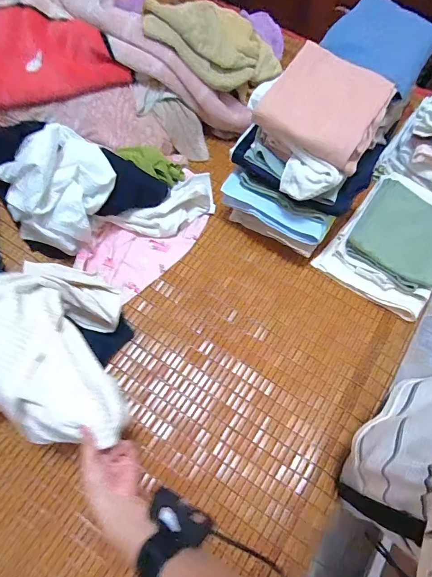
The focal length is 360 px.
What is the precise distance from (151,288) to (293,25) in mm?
1832

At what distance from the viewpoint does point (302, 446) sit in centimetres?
71.2

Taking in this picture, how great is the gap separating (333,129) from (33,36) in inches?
30.74

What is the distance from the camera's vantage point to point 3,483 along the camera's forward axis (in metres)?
0.626

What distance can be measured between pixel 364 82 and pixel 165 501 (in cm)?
84.5

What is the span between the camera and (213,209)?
940 millimetres

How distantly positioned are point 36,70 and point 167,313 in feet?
2.351

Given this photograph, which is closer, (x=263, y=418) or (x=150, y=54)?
(x=263, y=418)

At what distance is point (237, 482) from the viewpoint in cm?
66.9

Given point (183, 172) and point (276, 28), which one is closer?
point (183, 172)

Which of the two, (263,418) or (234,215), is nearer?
(263,418)

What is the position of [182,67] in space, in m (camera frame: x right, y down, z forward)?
(-0.086, -0.534, 0.919)

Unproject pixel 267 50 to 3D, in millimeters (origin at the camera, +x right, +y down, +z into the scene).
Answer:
(131, -618, 1007)

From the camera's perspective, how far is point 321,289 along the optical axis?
0.870 metres

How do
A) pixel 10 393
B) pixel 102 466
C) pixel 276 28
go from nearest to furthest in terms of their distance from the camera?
pixel 102 466 → pixel 10 393 → pixel 276 28

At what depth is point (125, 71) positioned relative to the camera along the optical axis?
923 millimetres

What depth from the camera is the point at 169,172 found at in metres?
0.912

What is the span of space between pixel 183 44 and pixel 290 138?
1.361 feet

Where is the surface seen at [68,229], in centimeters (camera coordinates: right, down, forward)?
(-31.2, -12.2, 74.2)

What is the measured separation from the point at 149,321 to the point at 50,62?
0.713m

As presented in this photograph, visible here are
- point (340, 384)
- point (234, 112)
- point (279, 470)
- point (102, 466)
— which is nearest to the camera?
point (102, 466)

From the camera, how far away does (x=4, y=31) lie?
929 millimetres

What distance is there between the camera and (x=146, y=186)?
842 millimetres
